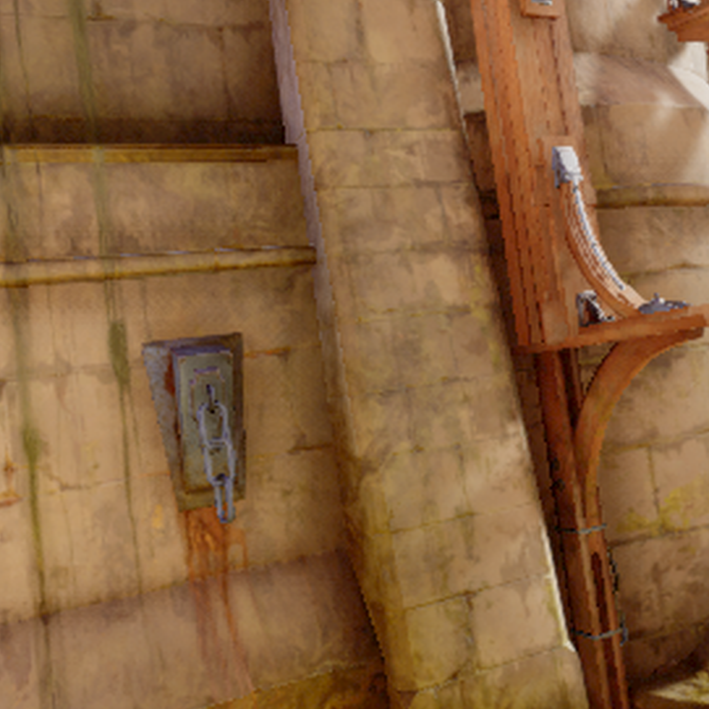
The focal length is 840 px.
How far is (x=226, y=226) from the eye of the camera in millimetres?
5082

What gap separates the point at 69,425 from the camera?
472cm

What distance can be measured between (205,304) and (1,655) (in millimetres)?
2066

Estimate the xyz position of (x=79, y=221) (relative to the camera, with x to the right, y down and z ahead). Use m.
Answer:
(-1.50, -0.76, 4.81)

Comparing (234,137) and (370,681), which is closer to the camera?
(370,681)

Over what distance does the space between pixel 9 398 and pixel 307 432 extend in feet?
5.35

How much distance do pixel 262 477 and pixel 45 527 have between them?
117 centimetres

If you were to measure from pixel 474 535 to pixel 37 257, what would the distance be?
2.87 meters

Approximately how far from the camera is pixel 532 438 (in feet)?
18.0

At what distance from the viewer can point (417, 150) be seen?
5204mm

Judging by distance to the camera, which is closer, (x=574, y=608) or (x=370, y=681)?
(x=370, y=681)

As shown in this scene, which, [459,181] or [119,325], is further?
[459,181]

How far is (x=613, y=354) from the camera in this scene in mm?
4692

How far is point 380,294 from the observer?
493 centimetres

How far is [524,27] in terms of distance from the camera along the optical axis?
5.02 m

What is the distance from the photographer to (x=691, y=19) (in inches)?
256

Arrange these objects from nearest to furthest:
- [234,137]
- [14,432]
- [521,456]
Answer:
[14,432]
[521,456]
[234,137]

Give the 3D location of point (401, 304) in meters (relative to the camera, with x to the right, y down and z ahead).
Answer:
(0.30, -0.30, 4.96)

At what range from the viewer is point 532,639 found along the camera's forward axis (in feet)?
15.8

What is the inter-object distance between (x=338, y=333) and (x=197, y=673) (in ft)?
6.38

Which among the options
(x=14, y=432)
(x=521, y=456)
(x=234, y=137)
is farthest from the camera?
(x=234, y=137)

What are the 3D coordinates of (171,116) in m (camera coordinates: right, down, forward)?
(-1.10, -1.48, 5.23)

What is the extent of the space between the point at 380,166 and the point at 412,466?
1.83 meters
